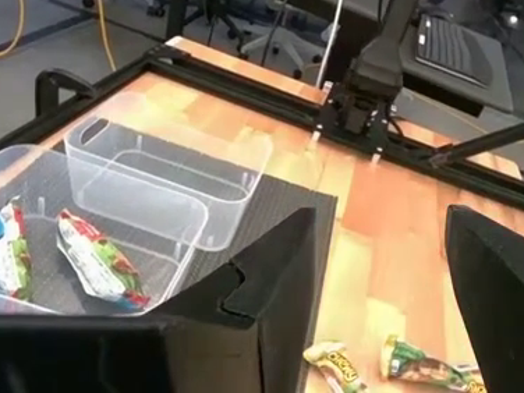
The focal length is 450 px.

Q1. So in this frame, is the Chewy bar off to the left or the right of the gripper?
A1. left

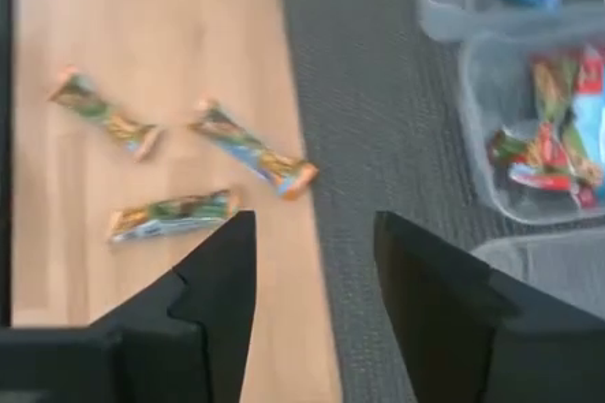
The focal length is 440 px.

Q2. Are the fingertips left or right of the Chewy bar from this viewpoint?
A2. right

